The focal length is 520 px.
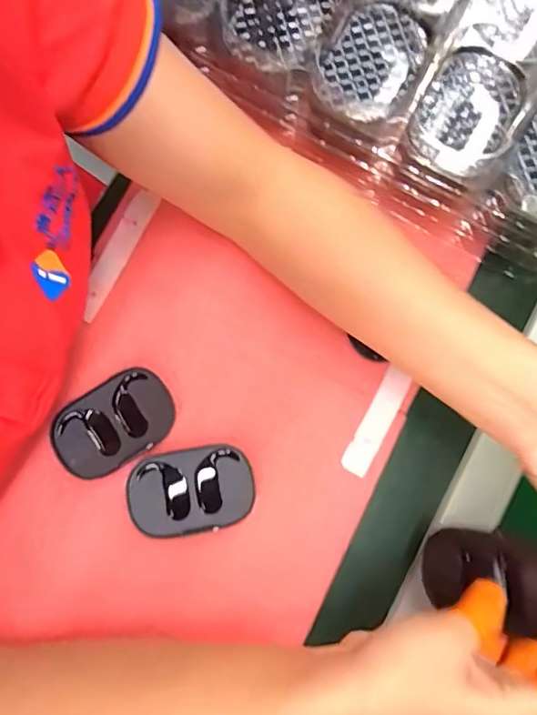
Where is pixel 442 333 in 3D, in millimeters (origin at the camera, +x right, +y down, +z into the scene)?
(101, -14, 302)

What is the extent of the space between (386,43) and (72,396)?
1.103 feet

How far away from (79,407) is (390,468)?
0.963 ft

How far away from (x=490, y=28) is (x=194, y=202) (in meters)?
0.242

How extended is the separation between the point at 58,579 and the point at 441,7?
49.6cm

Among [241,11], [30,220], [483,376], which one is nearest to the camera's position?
[30,220]

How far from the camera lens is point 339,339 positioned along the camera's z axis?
39.3 centimetres

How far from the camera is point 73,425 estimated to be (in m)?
0.371

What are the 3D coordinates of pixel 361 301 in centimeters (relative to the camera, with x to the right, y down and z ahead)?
(5.7, -3.4, 32.0)

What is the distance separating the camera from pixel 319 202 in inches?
12.33

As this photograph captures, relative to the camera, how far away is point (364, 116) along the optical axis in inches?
14.08

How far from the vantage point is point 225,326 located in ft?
1.299

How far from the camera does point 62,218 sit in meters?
0.281

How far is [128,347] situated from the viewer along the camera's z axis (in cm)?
39.1

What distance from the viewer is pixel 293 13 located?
0.366 metres

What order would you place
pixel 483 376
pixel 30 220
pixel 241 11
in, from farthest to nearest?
1. pixel 241 11
2. pixel 483 376
3. pixel 30 220

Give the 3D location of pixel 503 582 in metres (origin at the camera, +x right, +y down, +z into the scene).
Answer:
(0.139, 0.133, 0.306)

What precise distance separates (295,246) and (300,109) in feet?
0.367

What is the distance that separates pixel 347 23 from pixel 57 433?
13.77 inches

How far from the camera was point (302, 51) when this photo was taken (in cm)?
36.4

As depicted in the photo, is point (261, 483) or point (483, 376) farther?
point (261, 483)

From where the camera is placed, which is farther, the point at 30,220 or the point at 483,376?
the point at 483,376
